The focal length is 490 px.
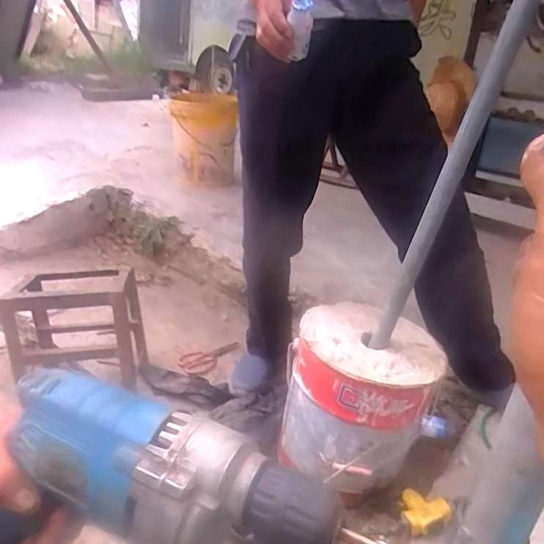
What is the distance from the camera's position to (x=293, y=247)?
1.187m

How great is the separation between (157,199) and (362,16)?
1.402 m

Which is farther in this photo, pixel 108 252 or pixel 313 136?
pixel 108 252

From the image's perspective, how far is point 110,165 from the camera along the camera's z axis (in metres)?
2.639

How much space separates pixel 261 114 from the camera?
110.7 cm

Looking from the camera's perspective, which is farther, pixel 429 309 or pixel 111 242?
pixel 111 242

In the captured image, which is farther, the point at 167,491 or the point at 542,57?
the point at 542,57

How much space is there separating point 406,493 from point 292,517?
30.31 inches

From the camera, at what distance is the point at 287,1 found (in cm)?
82.2

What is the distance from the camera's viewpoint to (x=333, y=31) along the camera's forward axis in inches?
38.00

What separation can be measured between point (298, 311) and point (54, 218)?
122.9cm

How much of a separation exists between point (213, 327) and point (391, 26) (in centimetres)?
100.3

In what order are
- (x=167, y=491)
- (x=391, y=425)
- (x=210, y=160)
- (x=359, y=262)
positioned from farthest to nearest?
(x=210, y=160)
(x=359, y=262)
(x=391, y=425)
(x=167, y=491)

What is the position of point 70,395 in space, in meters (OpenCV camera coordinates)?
(-0.134, 0.082, 0.324)

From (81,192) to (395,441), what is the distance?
181.3cm

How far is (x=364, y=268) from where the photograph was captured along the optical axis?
163.1 cm

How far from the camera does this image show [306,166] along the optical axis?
1.120 metres

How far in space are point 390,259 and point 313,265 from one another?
0.869 ft

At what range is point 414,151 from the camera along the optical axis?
98.3 centimetres

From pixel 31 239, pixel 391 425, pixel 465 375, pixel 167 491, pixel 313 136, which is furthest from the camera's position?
pixel 31 239

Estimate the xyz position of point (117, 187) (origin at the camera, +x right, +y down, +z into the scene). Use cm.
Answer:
(-74.1, -40.7, 233.8)

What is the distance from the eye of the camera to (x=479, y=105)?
2.432 feet

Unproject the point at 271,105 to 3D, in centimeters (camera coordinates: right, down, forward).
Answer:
(-0.1, -37.1, 108.6)
